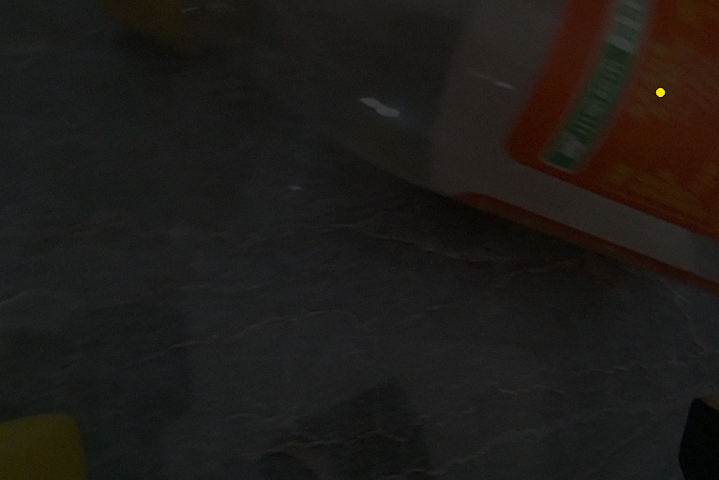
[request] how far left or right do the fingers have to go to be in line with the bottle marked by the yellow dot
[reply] The side-to-side move that centers the gripper on the bottle marked by the yellow dot is 4.4 centimetres to the right.
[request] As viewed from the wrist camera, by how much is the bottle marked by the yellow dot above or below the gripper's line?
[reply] The TCP, moving up or down in the tool frame to center on the bottle marked by the yellow dot, needs to go 4.6 centimetres up.
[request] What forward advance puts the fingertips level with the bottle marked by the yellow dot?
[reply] Counting only the direction the gripper points, the bottle marked by the yellow dot is ahead of the jaw tips by 2.6 centimetres.
